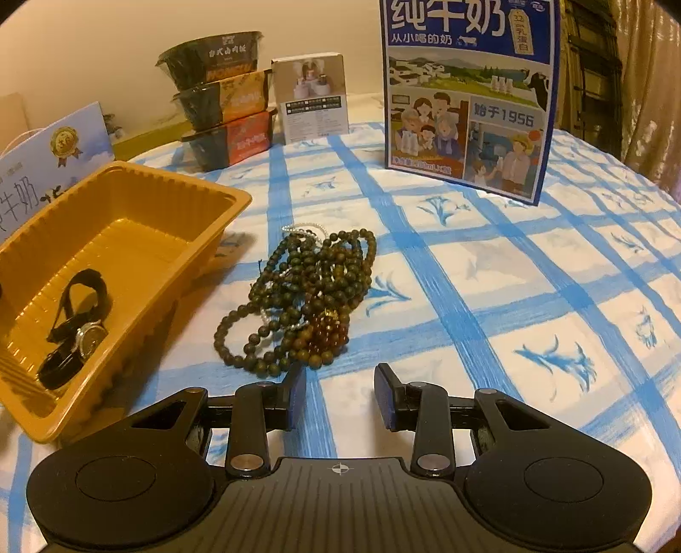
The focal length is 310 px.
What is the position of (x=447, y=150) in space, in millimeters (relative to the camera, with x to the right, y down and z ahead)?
(142, -188, 372)

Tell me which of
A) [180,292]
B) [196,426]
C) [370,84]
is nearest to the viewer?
[196,426]

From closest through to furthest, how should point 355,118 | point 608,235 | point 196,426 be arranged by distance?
point 196,426 < point 608,235 < point 355,118

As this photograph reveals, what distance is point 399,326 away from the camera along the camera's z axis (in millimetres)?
214

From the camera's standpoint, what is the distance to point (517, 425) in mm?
71

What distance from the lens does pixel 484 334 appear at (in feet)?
0.659

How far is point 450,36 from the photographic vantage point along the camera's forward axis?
0.268 m

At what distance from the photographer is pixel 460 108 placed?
0.326 m

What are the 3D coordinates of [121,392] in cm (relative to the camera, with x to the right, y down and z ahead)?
(-15.8, 7.1, 18.2)

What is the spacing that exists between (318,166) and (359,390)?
1.250ft

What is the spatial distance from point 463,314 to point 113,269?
0.320m

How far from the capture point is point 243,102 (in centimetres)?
49.4

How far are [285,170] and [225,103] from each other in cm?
19.2

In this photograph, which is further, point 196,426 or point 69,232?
point 69,232

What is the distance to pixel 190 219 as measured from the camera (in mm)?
295

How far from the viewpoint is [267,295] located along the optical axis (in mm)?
236

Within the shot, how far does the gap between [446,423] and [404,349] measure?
0.129m

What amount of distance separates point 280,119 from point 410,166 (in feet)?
0.996

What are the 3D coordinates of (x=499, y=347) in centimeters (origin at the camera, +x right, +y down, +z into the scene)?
(10.6, 3.6, 19.1)

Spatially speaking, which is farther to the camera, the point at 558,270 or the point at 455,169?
the point at 455,169

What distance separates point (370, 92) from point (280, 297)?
3.745 feet

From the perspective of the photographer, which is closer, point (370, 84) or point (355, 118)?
point (355, 118)

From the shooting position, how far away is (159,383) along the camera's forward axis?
18.9 centimetres
